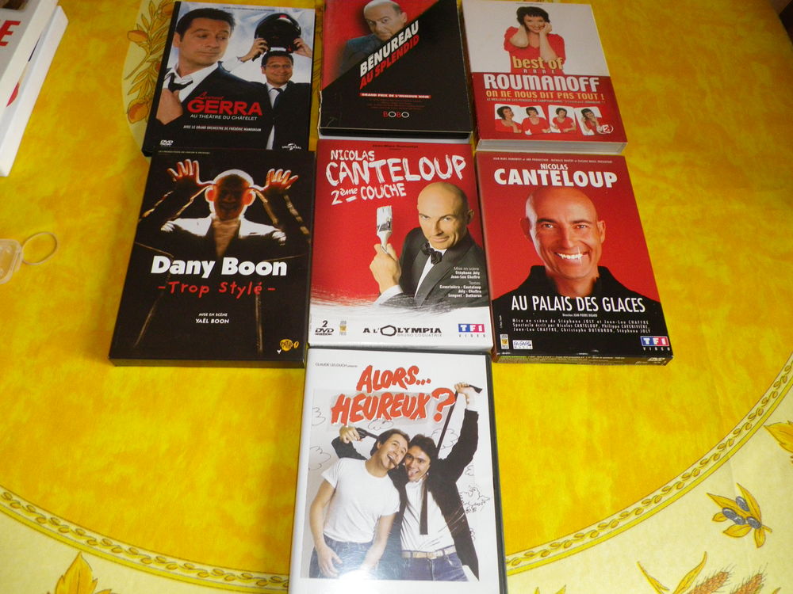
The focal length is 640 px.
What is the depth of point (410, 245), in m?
0.516
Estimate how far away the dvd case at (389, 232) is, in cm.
52.3
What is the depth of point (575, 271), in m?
0.523
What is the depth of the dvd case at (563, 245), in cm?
53.0
